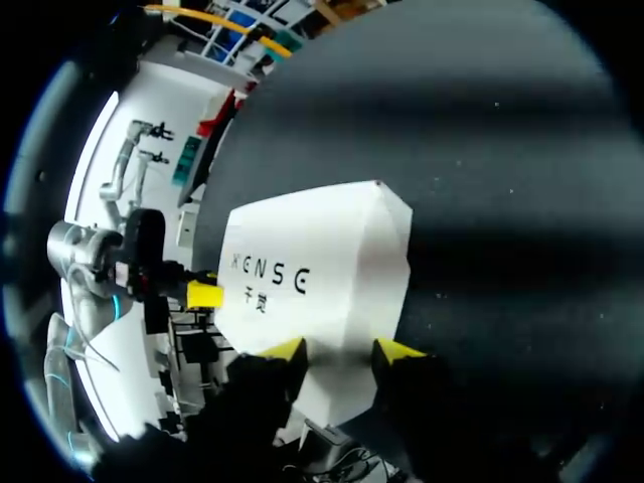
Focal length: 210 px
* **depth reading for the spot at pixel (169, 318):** 1.278 meters
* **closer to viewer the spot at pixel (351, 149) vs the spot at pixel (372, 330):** the spot at pixel (372, 330)
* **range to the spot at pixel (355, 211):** 0.105 meters
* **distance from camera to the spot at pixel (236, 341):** 0.170 meters
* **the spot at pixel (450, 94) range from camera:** 0.111 meters
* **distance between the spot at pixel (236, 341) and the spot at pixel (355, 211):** 0.158 meters
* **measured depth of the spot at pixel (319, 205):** 0.123 meters
